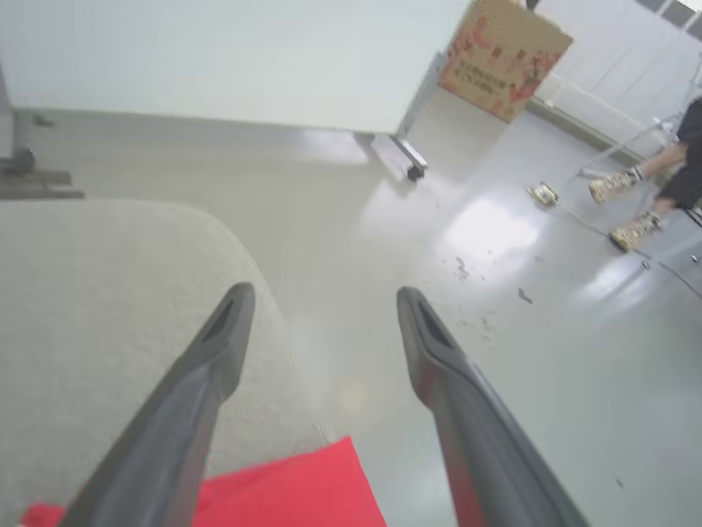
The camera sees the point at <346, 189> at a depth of 115.2 cm.
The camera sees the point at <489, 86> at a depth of 216.0 cm.
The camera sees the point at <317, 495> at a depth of 22.7 cm.
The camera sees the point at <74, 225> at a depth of 28.4 cm.
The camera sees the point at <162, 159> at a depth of 91.4 cm.
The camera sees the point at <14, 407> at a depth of 18.2 cm.
